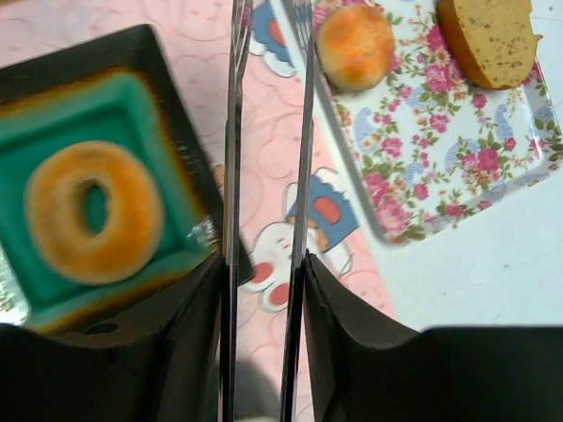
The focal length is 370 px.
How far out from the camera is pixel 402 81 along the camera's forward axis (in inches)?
13.46

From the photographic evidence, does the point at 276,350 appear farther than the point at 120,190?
Yes

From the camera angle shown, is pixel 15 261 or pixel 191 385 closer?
pixel 191 385

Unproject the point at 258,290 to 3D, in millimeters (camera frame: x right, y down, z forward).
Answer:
(-19, 67, 312)

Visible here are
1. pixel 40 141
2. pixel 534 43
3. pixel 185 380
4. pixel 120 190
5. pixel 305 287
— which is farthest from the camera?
pixel 534 43

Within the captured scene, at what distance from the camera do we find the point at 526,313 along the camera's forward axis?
379 mm

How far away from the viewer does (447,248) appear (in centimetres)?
35.7

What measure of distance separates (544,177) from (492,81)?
0.359 feet

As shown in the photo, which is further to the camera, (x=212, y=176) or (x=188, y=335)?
(x=212, y=176)

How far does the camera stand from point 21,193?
10.56 inches

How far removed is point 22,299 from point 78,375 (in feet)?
0.910

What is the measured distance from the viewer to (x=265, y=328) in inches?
12.35

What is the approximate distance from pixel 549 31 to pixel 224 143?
351 millimetres

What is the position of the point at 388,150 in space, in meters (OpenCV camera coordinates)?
(0.097, -0.054, 0.340)

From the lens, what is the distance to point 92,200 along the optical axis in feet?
0.835

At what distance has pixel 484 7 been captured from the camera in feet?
1.090

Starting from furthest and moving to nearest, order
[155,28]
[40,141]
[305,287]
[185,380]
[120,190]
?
[155,28] → [40,141] → [120,190] → [305,287] → [185,380]

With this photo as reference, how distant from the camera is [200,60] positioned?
0.304 meters

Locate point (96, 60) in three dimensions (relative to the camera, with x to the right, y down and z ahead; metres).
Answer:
(-0.134, -0.109, 0.270)

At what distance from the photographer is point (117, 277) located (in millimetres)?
252

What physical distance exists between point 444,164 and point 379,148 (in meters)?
0.068

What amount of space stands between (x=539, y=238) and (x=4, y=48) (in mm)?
505

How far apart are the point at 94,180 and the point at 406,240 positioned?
255mm
